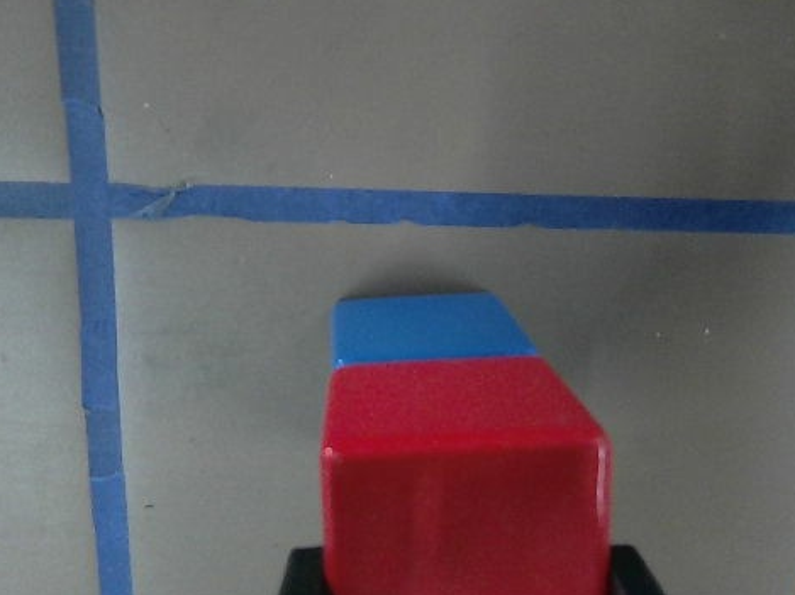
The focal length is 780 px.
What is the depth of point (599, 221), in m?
0.229
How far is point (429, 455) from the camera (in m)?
0.130
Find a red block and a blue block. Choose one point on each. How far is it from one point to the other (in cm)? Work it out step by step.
Red block: at (465, 470), depth: about 13.0 cm
Blue block: at (439, 326), depth: about 19.8 cm
Gap across the image: about 2.2 cm
Depth gap = 19.8 - 13.0 = 6.8 cm
Straight-line distance = sqrt(gap across the image^2 + depth gap^2) = sqrt(2.2^2 + 6.8^2) = 7.1 cm
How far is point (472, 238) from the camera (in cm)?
22.7
